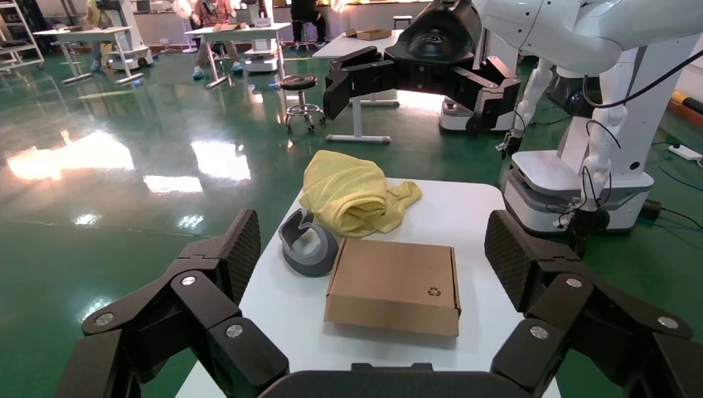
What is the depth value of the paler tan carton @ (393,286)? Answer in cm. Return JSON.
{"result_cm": 59.2}

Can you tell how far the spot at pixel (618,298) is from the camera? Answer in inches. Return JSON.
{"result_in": 4.0}

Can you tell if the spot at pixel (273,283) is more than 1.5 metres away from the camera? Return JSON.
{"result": false}

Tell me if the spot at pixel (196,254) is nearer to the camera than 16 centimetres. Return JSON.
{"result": true}

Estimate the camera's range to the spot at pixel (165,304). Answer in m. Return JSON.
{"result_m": 0.106}

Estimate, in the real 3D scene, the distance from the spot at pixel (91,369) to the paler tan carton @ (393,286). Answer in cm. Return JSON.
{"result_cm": 53.9}

